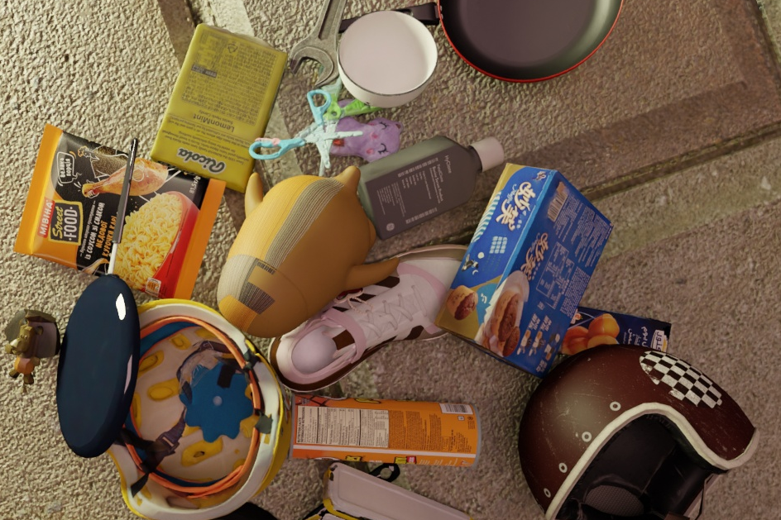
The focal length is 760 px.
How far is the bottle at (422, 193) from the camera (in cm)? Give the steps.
Opposite edges: (362, 206), (502, 146)
Physical size parallel to the image plane: about 18.1 cm
Size in the image = sqrt((502 - 362)^2 + (206 - 146)^2) = 152 px
Depth = focal length * physical size / size in the image = 760 * 18.1 / 152 = 90.5 cm
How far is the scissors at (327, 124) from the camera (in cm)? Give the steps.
Opposite edges: (320, 165), (379, 108)
Physical size parallel to the image plane: about 9.8 cm
Size in the image = sqrt((379 - 320)^2 + (165 - 108)^2) = 82 px
Depth = focal length * physical size / size in the image = 760 * 9.8 / 82 = 90.8 cm
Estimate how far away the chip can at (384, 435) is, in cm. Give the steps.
Opposite edges: (291, 426), (480, 435)
Physical size parallel to the image plane: about 22.1 cm
Size in the image = sqrt((480 - 291)^2 + (435 - 426)^2) = 189 px
Depth = focal length * physical size / size in the image = 760 * 22.1 / 189 = 88.9 cm
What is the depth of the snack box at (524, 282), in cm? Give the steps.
Opposite edges: (564, 176), (486, 352)
Physical size parallel to the image plane: about 22.0 cm
Size in the image = sqrt((564 - 486)^2 + (352 - 176)^2) = 193 px
Depth = focal length * physical size / size in the image = 760 * 22.0 / 193 = 86.6 cm
